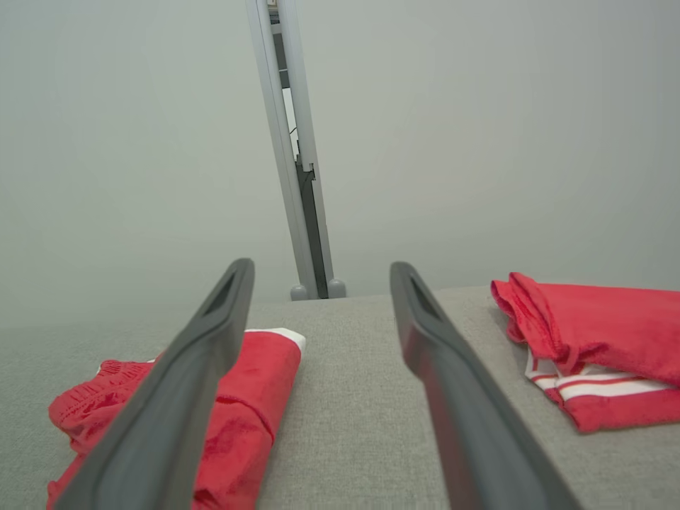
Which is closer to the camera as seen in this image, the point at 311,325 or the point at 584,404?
the point at 584,404

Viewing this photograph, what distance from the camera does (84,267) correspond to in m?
0.781

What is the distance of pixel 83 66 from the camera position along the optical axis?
24.65 inches

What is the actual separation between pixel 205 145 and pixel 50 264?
49.9 cm

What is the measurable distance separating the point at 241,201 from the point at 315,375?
493mm

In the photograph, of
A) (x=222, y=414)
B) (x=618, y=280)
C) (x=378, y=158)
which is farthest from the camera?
(x=618, y=280)

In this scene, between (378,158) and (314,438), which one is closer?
(314,438)

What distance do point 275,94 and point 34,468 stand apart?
24.23 inches

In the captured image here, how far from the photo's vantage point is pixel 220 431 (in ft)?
0.671

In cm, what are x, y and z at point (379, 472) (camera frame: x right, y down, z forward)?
(2.5, 13.6, 21.8)

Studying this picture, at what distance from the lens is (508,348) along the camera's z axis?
0.314 meters

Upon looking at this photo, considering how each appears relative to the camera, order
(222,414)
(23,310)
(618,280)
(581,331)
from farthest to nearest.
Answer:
(23,310)
(618,280)
(581,331)
(222,414)

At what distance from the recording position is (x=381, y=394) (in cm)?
27.9

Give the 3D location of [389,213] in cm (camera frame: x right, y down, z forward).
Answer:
(10.0, -8.6, 71.4)

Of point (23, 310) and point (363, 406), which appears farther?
point (23, 310)

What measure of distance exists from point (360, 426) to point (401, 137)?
1.782 feet

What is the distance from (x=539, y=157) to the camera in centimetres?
66.1

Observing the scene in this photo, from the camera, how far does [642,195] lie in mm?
679

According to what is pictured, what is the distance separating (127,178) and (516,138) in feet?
2.542

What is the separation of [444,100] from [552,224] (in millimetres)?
332

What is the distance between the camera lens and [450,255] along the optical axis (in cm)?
74.1

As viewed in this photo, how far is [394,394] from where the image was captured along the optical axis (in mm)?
277

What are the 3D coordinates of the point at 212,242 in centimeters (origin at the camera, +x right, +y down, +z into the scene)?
(-27.7, -2.8, 74.6)
